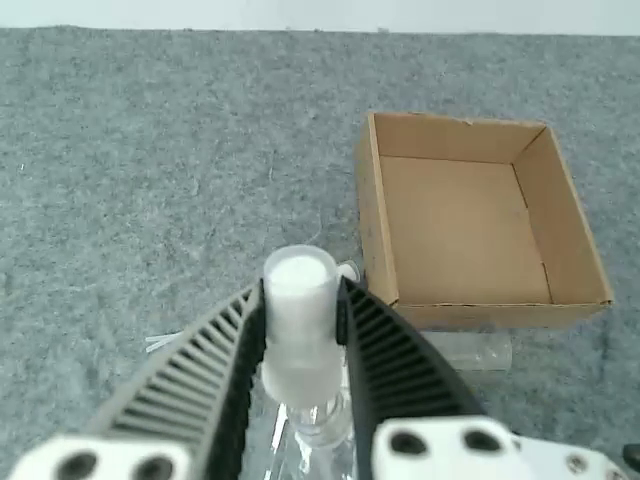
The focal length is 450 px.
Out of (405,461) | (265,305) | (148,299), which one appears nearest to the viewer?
(405,461)

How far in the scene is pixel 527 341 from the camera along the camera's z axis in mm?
362

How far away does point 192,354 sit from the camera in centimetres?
9.8

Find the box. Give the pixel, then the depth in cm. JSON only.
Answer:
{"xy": [480, 315], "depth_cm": 34.1}

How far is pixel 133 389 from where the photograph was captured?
87mm

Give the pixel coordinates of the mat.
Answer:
(151, 150)

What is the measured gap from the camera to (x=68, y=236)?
371mm

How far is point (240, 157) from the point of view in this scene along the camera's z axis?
42.8 cm

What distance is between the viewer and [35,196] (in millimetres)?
381

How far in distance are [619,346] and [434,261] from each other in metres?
0.162

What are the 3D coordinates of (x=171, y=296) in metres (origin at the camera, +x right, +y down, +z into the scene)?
(-0.116, 0.046, 0.369)

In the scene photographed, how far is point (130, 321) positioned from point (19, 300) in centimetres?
8.4

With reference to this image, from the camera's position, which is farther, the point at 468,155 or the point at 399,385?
the point at 468,155

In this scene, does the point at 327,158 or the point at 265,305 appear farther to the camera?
the point at 327,158

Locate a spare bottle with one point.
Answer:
(470, 350)

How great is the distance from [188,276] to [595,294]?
1.045ft

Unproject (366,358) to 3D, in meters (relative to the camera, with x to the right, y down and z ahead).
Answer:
(0.012, 0.026, 0.101)

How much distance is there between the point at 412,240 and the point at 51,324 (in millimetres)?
299

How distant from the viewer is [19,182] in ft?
1.261

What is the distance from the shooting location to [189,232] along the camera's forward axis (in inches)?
15.38
